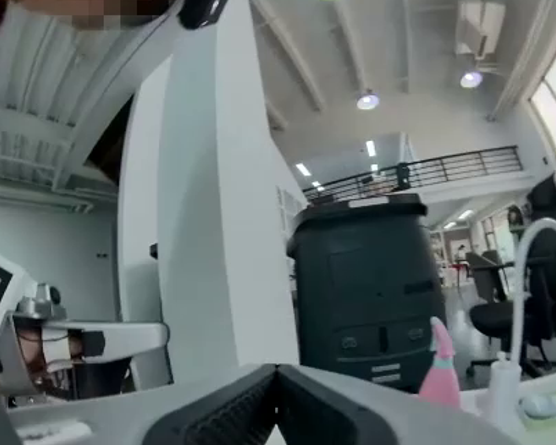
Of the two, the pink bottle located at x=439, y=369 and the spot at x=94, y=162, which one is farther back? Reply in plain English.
Given the pink bottle located at x=439, y=369 and the spot at x=94, y=162, the farther one from the lens is the spot at x=94, y=162.

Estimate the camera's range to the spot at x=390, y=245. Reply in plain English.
The spot at x=390, y=245 sits 25.6 inches from the camera.

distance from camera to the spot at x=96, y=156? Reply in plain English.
In camera coordinates, the spot at x=96, y=156 has a depth of 78.3 inches.

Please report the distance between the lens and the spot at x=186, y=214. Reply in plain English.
The spot at x=186, y=214 is at a depth of 15.4 inches.

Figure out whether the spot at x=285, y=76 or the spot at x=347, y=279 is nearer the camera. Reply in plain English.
Between the spot at x=347, y=279 and the spot at x=285, y=76, the lens is nearest to the spot at x=347, y=279.

